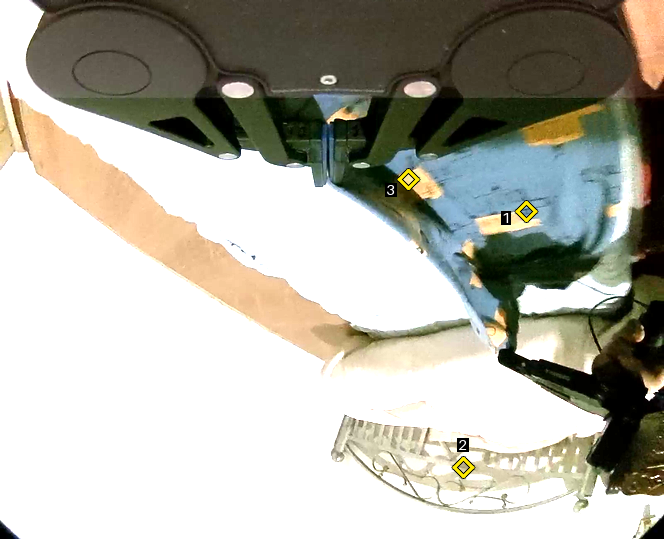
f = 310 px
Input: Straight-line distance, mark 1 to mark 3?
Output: 132 mm
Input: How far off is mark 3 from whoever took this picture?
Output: 294 mm from the camera.
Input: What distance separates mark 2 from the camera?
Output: I'd estimate 1144 mm.
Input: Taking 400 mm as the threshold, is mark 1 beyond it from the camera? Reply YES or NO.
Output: NO
